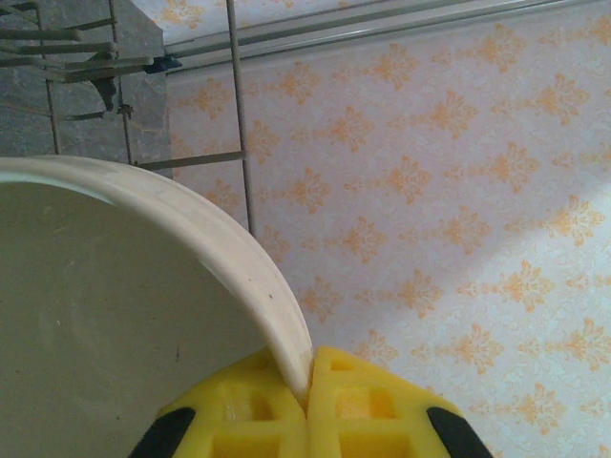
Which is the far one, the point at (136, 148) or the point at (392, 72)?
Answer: The point at (392, 72)
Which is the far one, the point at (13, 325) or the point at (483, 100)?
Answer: The point at (483, 100)
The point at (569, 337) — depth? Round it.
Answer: 43 cm
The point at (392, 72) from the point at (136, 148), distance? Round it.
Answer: 32 cm
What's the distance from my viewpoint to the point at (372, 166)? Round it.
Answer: 47 cm
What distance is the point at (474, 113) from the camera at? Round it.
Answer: 45 cm
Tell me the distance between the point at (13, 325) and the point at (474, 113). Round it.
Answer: 48 cm
